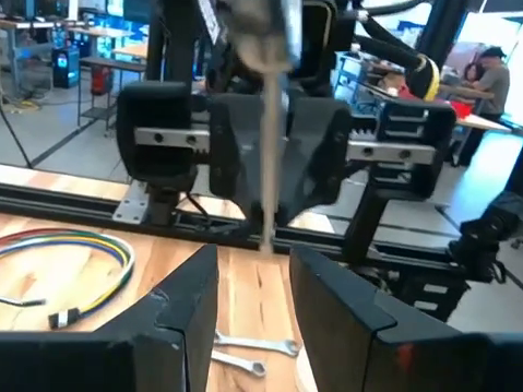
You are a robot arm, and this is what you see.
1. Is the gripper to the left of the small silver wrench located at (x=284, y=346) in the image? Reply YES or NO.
YES
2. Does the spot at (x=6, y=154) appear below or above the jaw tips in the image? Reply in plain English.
In the image, the spot at (x=6, y=154) is above the jaw tips.
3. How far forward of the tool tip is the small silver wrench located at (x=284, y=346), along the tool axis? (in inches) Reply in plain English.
Around 10.6 inches forward.
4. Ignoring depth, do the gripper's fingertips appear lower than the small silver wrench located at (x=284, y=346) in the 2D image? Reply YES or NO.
NO.
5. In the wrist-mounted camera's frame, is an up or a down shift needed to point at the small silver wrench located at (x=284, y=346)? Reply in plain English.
Shift down.
